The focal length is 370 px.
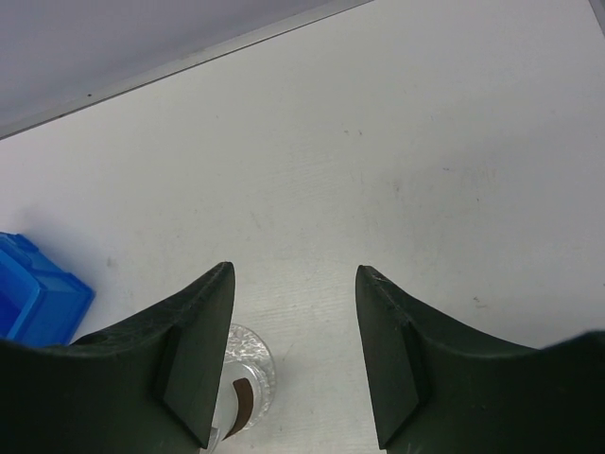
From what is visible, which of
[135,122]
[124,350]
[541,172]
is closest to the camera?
[124,350]

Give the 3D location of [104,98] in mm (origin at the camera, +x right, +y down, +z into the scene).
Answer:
(-307, -199, 577)

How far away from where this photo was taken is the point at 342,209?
0.415 meters

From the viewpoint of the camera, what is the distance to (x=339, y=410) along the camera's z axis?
14.59 inches

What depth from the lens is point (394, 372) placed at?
0.289 feet

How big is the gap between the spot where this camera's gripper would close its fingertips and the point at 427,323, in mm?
71

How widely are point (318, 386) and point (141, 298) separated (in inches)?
9.80

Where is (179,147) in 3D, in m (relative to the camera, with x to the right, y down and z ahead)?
(-0.165, -0.107, 0.505)

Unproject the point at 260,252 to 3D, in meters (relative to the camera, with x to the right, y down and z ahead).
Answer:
(-0.047, 0.031, 0.435)

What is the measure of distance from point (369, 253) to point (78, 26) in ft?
1.559

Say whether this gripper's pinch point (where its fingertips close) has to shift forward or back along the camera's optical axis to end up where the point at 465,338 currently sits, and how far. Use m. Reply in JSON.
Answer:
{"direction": "back", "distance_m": 0.073}

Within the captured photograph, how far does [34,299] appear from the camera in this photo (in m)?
0.416

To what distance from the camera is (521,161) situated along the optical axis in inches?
14.52

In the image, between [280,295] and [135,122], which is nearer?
[280,295]

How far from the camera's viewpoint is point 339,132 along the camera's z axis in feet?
1.432

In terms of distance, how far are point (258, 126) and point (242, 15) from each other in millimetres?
164

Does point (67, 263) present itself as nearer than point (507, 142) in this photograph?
No

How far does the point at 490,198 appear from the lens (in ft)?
1.215

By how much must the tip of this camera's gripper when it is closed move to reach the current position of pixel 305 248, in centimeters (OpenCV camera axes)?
(0.9, 0.7, 26.9)

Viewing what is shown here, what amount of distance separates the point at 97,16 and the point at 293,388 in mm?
515

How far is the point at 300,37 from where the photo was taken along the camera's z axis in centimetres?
48.3

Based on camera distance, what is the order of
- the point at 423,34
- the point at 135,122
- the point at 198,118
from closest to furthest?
the point at 423,34 → the point at 198,118 → the point at 135,122

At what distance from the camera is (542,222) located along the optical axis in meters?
0.351

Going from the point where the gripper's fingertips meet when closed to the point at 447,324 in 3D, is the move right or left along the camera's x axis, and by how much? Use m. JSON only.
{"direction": "right", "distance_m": 0.037}

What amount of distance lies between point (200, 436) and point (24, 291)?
56.1 centimetres

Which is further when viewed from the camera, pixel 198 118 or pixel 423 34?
pixel 198 118

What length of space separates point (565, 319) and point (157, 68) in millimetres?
601
